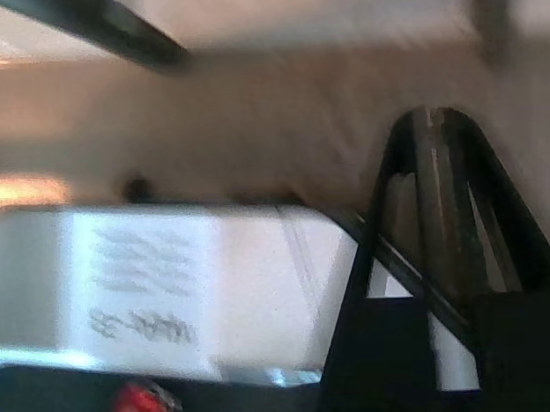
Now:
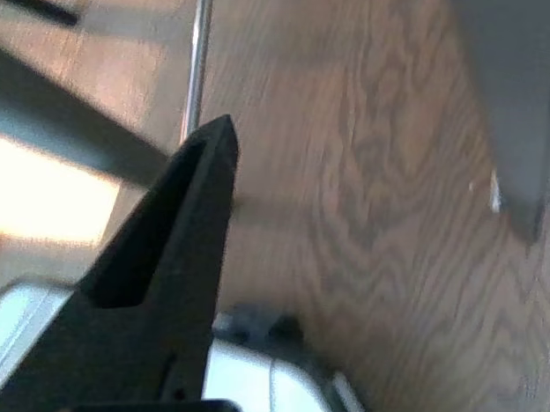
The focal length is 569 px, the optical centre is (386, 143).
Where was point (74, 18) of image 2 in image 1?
out of view
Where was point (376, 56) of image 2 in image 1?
[309, 155]
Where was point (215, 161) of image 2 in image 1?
on the gripper
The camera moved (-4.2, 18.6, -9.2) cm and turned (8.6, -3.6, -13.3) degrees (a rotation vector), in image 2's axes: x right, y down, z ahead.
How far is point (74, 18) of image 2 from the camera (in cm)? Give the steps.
Match in image 1: out of view, so can't triangulate
Depth ≈ 79.1 cm
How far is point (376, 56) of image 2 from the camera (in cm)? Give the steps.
Match in image 1: (309, 155)
Lens distortion: small
With the camera's turn undone = (309, 155) rotated by (-8.6, 3.6, 13.3) degrees = (334, 226)
Disparity in y = 226 - 56 = 170 px
Pixels from centre = 226 - 143 = 83 px
Depth = (focal length × move down - pixels from centre × move ahead) / disparity = (569 × 18.6 - 83 × (-9.2)) / 170 = (10583.4 - (-763.6)) / 170 = 11347 / 170 = 66.7 cm
